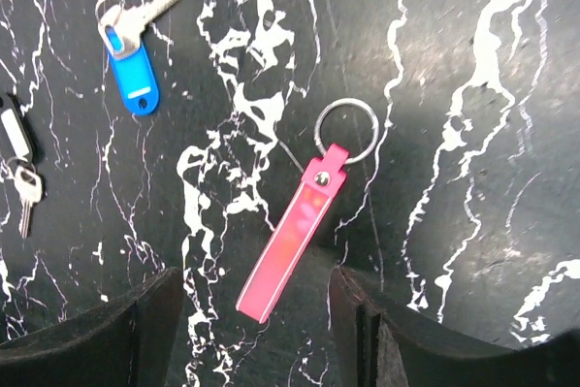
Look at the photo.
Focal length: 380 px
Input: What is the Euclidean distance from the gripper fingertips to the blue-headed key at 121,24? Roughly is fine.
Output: The distance from the fingertips to the blue-headed key at 121,24 is 0.16 m.
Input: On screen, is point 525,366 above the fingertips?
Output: No.
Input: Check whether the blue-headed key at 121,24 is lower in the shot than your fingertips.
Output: No.
